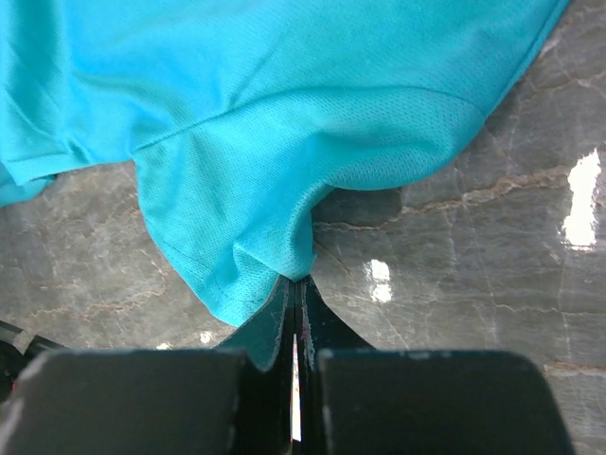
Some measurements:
Depth estimate for the point at (151,113), please. Use centimeters. Number only. -> 19
How far apart are the point at (387,23) and the point at (477,181) in real space, point to point? Use centimeters. Number only. -> 6
Estimate depth: the point at (433,213). Use centimeters. Number only. -> 14
From where this photo was taken, how far away is the point at (199,131)? Use centimeters. Number only. -> 18
Depth comparison between the point at (477,181) and the point at (344,396): which is farther? -> point at (477,181)
Quick one: depth of the point at (345,28)? Use centimeters. Number only. -> 14
Along the viewing direction, how far away is the point at (387,23)? Use centimeters. Number only. -> 13
what is distance between the point at (345,28) and the point at (151,113)
Use centimeters. Number only. -> 11
